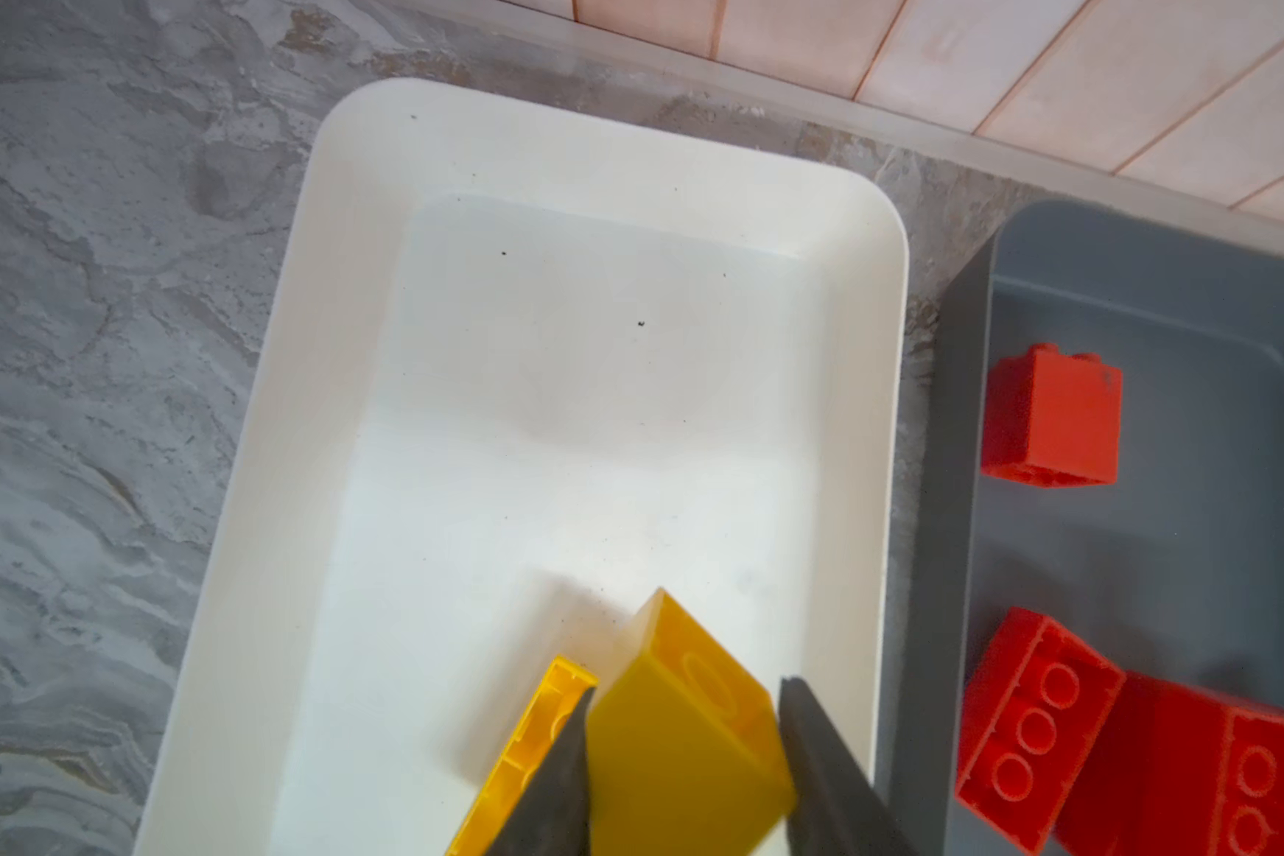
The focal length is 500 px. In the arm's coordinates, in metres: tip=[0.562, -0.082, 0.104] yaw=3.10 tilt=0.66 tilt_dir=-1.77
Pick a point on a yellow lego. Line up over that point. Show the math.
Yellow lego: at (689, 811)
Where the gripper would land: (688, 715)
Offset right in the picture ≈ -0.002 m
Offset up in the picture ≈ -0.008 m
Picture right, in the arm's axes = (cos(yaw), sin(yaw)) = (cos(3.10), sin(3.10)) = (-0.999, 0.042)
Picture up, in the arm's axes = (-sin(yaw), cos(yaw)) = (-0.042, -0.999)
Move = offset right * picture right + offset up * picture up = -0.002 * (-0.999, 0.042) + (-0.008) * (-0.042, -0.999) = (0.002, 0.008) m
Target = tip + move = (0.562, -0.082) + (0.002, 0.008) = (0.564, -0.074) m
Distance to move = sqrt(0.002^2 + 0.008^2) = 0.008 m
Lined up before the move (within 0.02 m)? 0.008 < 0.02, so yes
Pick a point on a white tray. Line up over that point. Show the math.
White tray: at (577, 379)
Where the gripper would land: (688, 715)
Offset right in the picture ≈ -0.032 m
Offset up in the picture ≈ 0.084 m
Picture right, in the arm's axes = (cos(yaw), sin(yaw)) = (cos(3.10), sin(3.10)) = (-0.999, 0.042)
Picture up, in the arm's axes = (-sin(yaw), cos(yaw)) = (-0.042, -0.999)
Move = offset right * picture right + offset up * picture up = -0.032 * (-0.999, 0.042) + 0.084 * (-0.042, -0.999) = (0.028, -0.085) m
Target = tip + move = (0.562, -0.082) + (0.028, -0.085) = (0.590, -0.167) m
Distance to move = sqrt(0.028^2 + (-0.085)^2) = 0.089 m
Lined up before the move (within 0.02 m)? 0.089 >= 0.02, so no
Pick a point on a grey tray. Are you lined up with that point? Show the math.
Grey tray: at (1230, 569)
Where the gripper would land: (688, 715)
Offset right in the picture ≈ 0.238 m
Offset up in the picture ≈ 0.015 m
Picture right, in the arm's axes = (cos(yaw), sin(yaw)) = (cos(3.10), sin(3.10)) = (-0.999, 0.042)
Picture up, in the arm's axes = (-sin(yaw), cos(yaw)) = (-0.042, -0.999)
Move = offset right * picture right + offset up * picture up = 0.238 * (-0.999, 0.042) + 0.015 * (-0.042, -0.999) = (-0.238, -0.005) m
Target = tip + move = (0.562, -0.082) + (-0.238, -0.005) = (0.324, -0.087) m
Distance to move = sqrt((-0.238)^2 + (-0.005)^2) = 0.238 m
Lined up (within 0.02 m)? 0.238 >= 0.02, so no
